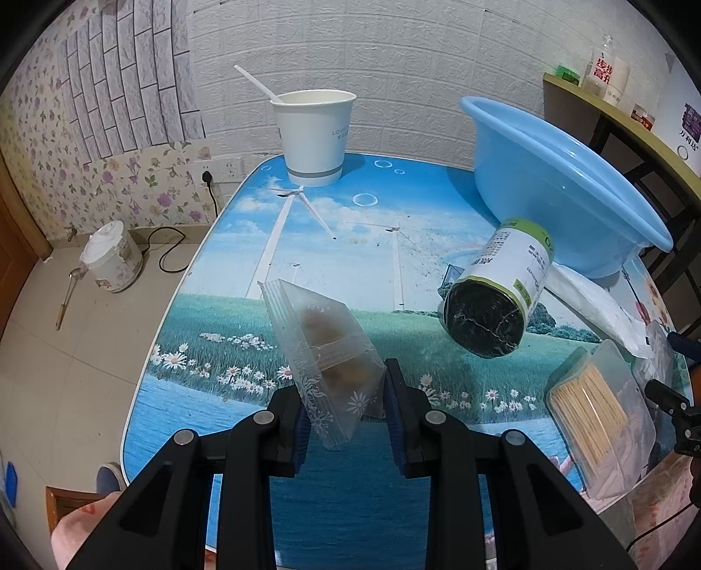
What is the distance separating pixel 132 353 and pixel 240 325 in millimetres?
846

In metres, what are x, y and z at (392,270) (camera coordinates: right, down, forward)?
(0.027, -0.017, 0.173)

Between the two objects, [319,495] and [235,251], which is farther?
[235,251]

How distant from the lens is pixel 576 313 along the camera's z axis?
16.0 centimetres

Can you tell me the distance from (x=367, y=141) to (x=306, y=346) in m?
0.671

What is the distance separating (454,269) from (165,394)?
0.649 feet

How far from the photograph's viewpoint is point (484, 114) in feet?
0.467

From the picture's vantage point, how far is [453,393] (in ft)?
0.413

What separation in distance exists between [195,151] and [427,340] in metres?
0.837

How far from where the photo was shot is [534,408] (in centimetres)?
11.8

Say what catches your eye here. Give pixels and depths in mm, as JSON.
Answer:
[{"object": "table", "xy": [373, 504], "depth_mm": 93}, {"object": "snack packet", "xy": [324, 355], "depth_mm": 93}]

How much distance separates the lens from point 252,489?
4.7 centimetres

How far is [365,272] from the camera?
0.171 metres

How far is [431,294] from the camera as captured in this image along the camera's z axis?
0.535 ft

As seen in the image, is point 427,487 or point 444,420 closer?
point 444,420

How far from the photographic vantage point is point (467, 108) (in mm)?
160

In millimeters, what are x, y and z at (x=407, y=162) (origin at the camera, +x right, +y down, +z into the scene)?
(66, -154, 276)

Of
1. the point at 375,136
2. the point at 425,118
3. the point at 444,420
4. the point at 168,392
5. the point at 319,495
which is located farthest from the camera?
the point at 375,136
